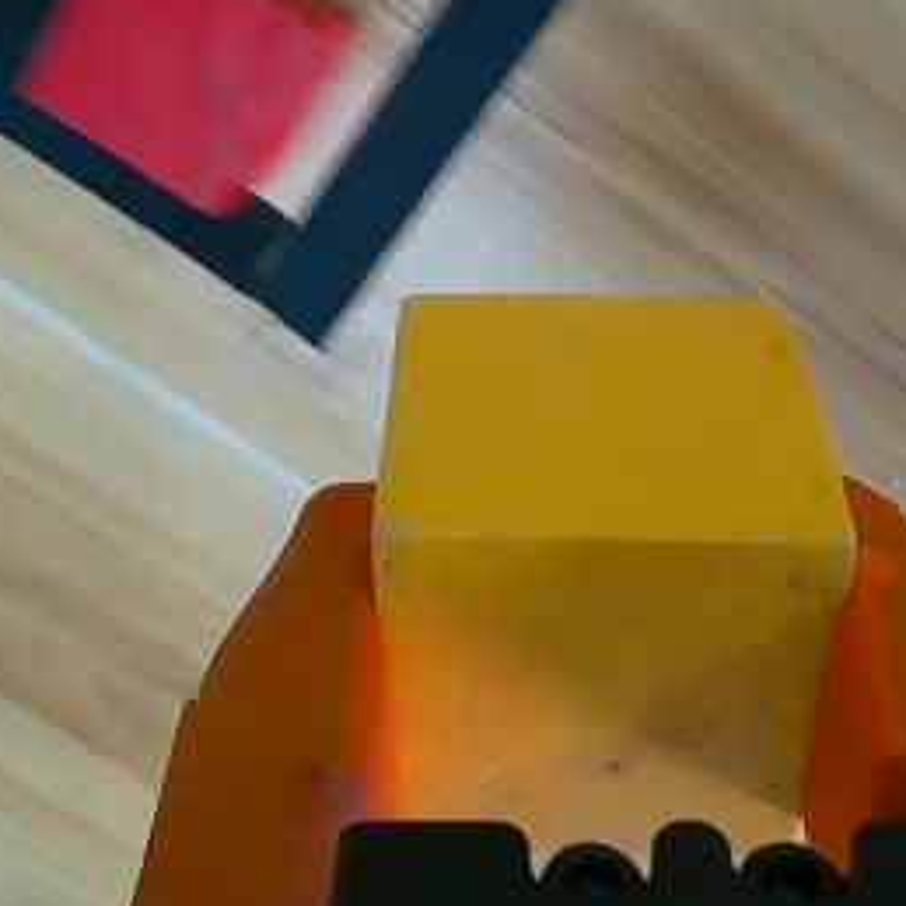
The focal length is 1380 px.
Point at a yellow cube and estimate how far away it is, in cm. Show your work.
Position in the image: (610, 515)
Edge pixels: (376, 573), (848, 573)
Apparent size = 848 - 376 = 472 px
Real size ≈ 4.2 cm
Depth = focal length × real size / apparent size = 1380 × 4.2 / 472 = 12.3 cm
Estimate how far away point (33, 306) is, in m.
0.300
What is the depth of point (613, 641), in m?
0.127
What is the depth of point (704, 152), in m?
0.281
